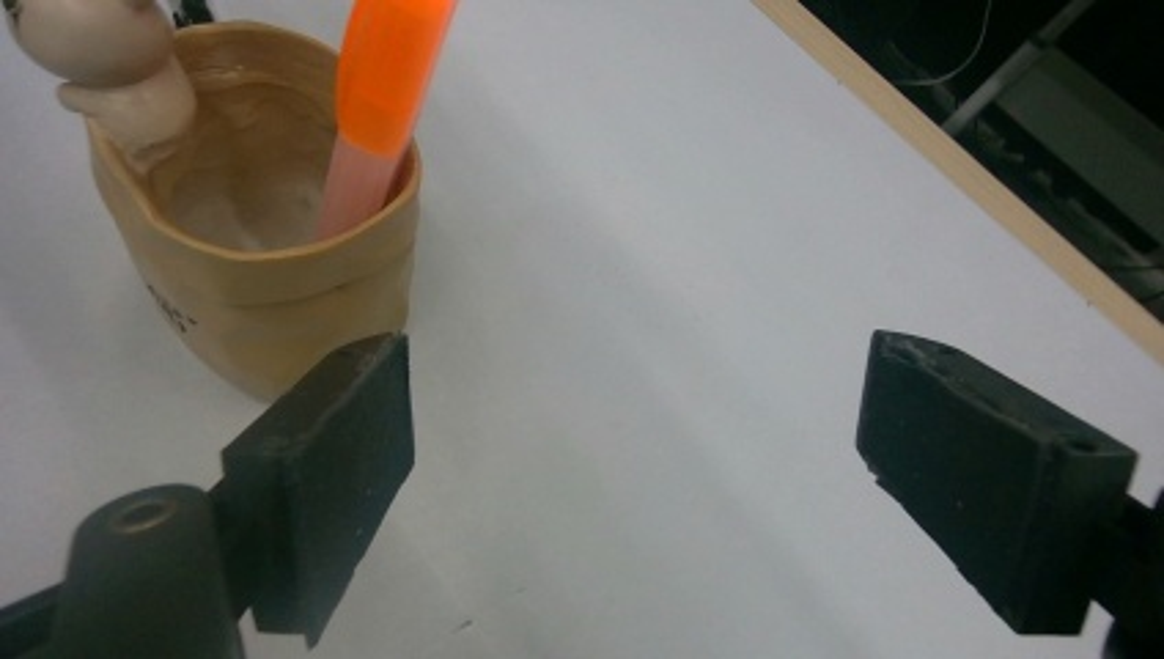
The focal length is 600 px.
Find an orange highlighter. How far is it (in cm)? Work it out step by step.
Location: (374, 105)
Endpoints: (335, 102), (413, 128)
Size in pixels = sqrt((413 - 335)^2 + (128 - 102)^2) = 82 px
Actual size: about 1.7 cm
Depth = focal length * actual size / size in pixels = 600 * 1.7 / 82 = 12.4 cm
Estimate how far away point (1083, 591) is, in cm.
6.6
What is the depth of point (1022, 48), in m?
1.28
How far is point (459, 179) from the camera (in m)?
0.25
